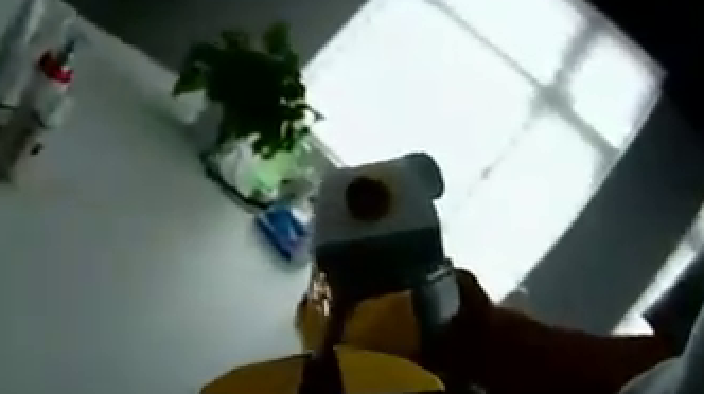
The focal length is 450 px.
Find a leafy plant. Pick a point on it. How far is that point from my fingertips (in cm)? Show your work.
Where the fingertips would meet: at (314, 318), depth ≈ 12.4 cm
Leafy plant: at (253, 81), depth ≈ 115.5 cm
Ahead = object depth − fingertip depth = 115.5 − 12.4 = 103.1 cm
Right of the fingertips ≈ -18.0 cm
Down from the fingertips ≈ -21.5 cm
Total distance = √(ahead² + right² + down²) = √(103.1² + (-18.0)² + (-21.5)²) = 106.8 cm
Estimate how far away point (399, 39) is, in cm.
268.8
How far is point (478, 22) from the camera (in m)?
2.601
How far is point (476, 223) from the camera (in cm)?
238.1
